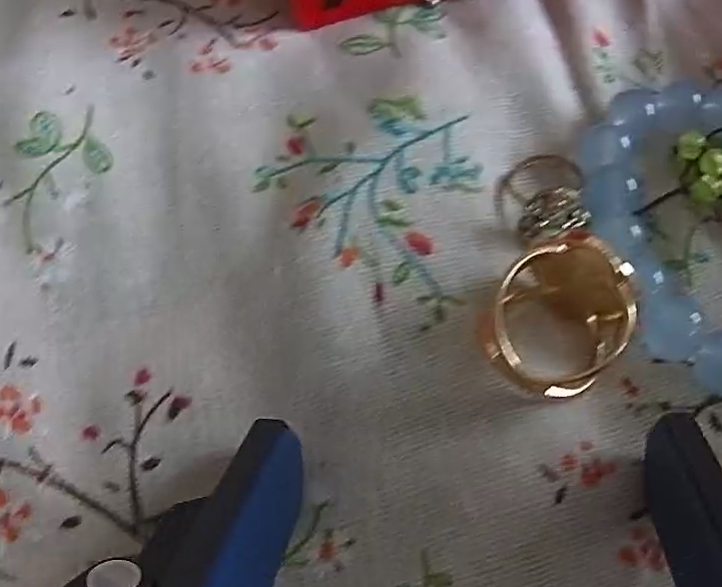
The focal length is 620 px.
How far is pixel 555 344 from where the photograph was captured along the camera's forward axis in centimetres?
12.7

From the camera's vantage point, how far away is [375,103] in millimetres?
154

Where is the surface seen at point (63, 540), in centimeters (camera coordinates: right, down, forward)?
(-5.2, 4.2, 11.5)

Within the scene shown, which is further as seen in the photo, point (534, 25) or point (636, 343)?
point (534, 25)

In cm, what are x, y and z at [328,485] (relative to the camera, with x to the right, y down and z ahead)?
(-0.6, 3.1, 11.7)

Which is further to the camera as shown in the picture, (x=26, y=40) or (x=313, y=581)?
(x=26, y=40)

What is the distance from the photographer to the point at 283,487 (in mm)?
108

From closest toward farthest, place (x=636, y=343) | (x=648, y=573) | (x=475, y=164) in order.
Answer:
(x=648, y=573) → (x=636, y=343) → (x=475, y=164)

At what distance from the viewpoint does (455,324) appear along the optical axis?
131 millimetres

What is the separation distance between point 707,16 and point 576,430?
0.112 m

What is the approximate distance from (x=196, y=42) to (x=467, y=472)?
0.372 ft

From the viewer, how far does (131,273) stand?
13.9 centimetres

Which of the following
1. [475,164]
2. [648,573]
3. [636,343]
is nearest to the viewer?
[648,573]

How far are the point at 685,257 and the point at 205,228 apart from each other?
94mm

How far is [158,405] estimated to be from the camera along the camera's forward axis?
0.127m

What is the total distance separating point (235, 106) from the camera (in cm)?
15.5

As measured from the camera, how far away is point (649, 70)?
0.516ft

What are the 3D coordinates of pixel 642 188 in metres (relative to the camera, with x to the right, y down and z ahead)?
(0.057, -0.021, 0.142)

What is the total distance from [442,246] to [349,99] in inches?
1.62

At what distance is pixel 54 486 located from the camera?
0.120 m

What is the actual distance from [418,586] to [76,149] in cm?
11.0

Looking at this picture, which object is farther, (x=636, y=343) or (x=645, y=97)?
(x=645, y=97)

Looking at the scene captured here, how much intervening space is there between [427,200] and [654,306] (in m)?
0.048
